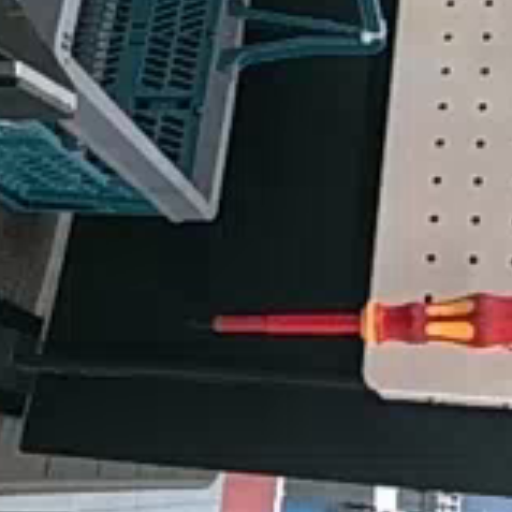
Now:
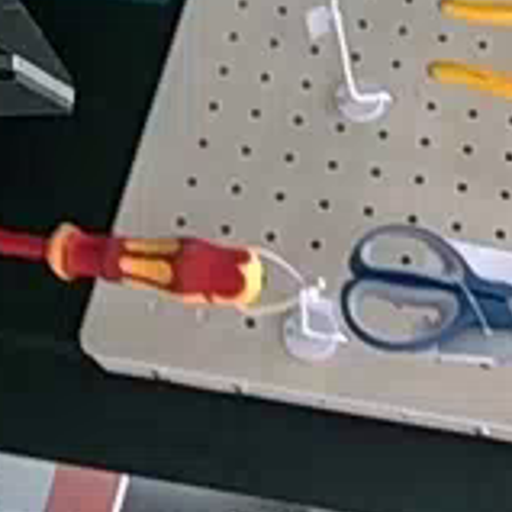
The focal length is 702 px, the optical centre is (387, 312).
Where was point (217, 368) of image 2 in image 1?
[490, 390]
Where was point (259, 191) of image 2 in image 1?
[497, 219]
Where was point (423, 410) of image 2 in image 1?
out of view
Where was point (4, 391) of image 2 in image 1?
[298, 424]
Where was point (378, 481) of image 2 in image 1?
out of view
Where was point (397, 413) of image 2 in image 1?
out of view
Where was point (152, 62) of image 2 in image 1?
[369, 105]
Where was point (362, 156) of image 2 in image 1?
out of view
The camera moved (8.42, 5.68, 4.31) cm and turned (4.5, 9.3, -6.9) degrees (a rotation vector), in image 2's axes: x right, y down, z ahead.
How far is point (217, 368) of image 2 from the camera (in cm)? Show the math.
Same point in image 1: (490, 390)
Lens distortion: small
Without the rotation = (490, 390) rotated by (-4.5, -9.3, 6.9) degrees = (363, 450)
Parallax in x = 363 - 217 = 146 px
Pixels from centre = 363 - 387 = -24 px
Depth = (focal length * move right - pixels from centre * move ahead) / parallax = (702 * 8.42 - (-24) * 4.31) / 146 = (5910.84 - (-103.44)) / 146 = 6014.28 / 146 = 41.2 cm
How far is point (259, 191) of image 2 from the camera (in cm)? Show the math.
Same point in image 1: (497, 219)
Lens distortion: small
Without the rotation = (497, 219) rotated by (-4.5, -9.3, 6.9) degrees = (389, 282)
Parallax in x = 389 - 259 = 130 px
Pixels from centre = 389 - 387 = 2 px
Depth = (focal length * move right - pixels from centre * move ahead) / parallax = (702 * 8.42 - 2 * 4.31) / 130 = (5910.84 - 8.62) / 130 = 5902.22 / 130 = 45.4 cm
